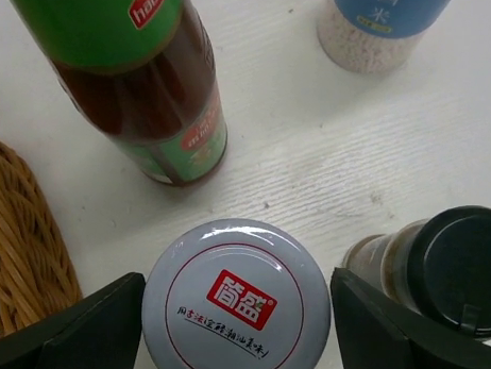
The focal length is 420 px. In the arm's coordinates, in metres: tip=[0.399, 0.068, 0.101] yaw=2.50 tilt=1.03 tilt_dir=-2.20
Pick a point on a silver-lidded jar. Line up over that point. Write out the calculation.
Silver-lidded jar: pixel (235, 313)
Going straight down, the gripper lands at: (237, 280)
Offset right in the picture ≈ 0.001 m
Offset up in the picture ≈ -0.011 m
Picture right, in the arm's axes = (cos(yaw), sin(yaw)) = (cos(2.50), sin(2.50)) = (-0.801, 0.598)
Picture up, in the arm's axes = (-sin(yaw), cos(yaw)) = (-0.598, -0.801)
Move = offset right × picture right + offset up × picture up = 0.001 × (-0.801, 0.598) + (-0.011) × (-0.598, -0.801) = (0.006, 0.009) m
Target = tip + move = (0.399, 0.068) + (0.006, 0.009) = (0.405, 0.077) m
Length of the move = √(0.006² + 0.009²) = 0.011 m
Lined up to begin with (within 0.02 m)? 0.011 < 0.02, so yes
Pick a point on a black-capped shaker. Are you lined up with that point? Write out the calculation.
Black-capped shaker: pixel (462, 270)
Going straight down, the gripper lands at: (237, 280)
Offset right in the picture ≈ 0.069 m
Offset up in the picture ≈ 0.001 m
Picture right, in the arm's axes = (cos(yaw), sin(yaw)) = (cos(2.50), sin(2.50)) = (-0.801, 0.598)
Picture up, in the arm's axes = (-sin(yaw), cos(yaw)) = (-0.598, -0.801)
Move = offset right × picture right + offset up × picture up = 0.069 × (-0.801, 0.598) + 0.001 × (-0.598, -0.801) = (-0.056, 0.040) m
Target = tip + move = (0.399, 0.068) + (-0.056, 0.040) = (0.343, 0.108) m
Length of the move = √((-0.056)² + 0.040²) = 0.069 m
Lined up (within 0.02 m)? 0.069 ≥ 0.02, so no
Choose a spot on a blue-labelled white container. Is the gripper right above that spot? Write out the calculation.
Blue-labelled white container: pixel (388, 10)
Going straight down, the gripper lands at: (237, 280)
Offset right in the picture ≈ 0.067 m
Offset up in the picture ≈ 0.116 m
Picture right, in the arm's axes = (cos(yaw), sin(yaw)) = (cos(2.50), sin(2.50)) = (-0.801, 0.598)
Picture up, in the arm's axes = (-sin(yaw), cos(yaw)) = (-0.598, -0.801)
Move = offset right × picture right + offset up × picture up = 0.067 × (-0.801, 0.598) + 0.116 × (-0.598, -0.801) = (-0.123, -0.053) m
Target = tip + move = (0.399, 0.068) + (-0.123, -0.053) = (0.276, 0.015) m
Length of the move = √((-0.123)² + (-0.053)²) = 0.134 m
Lined up (within 0.02 m)? 0.134 ≥ 0.02, so no
